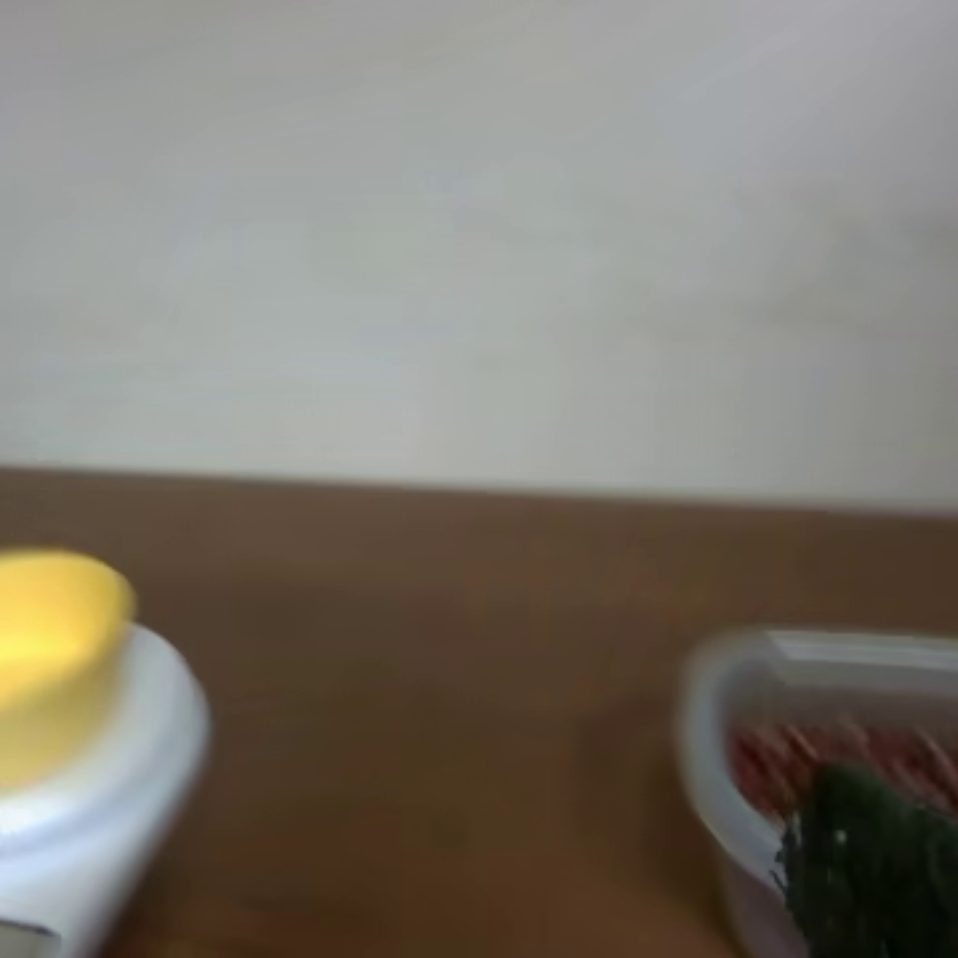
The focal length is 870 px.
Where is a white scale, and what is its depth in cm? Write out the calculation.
Position in the image: (86, 823)
Opposite edges: (38, 783), (152, 851)
Apparent span = √((152 - 38)² + (851 - 783)²) = 133 px
True span ≈ 5.0 cm
Depth = focal length · true span / apparent span = 870 · 5.0 / 133 = 32.7 cm
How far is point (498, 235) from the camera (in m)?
0.571
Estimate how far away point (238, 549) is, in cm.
57.4
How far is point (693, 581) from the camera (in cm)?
50.8
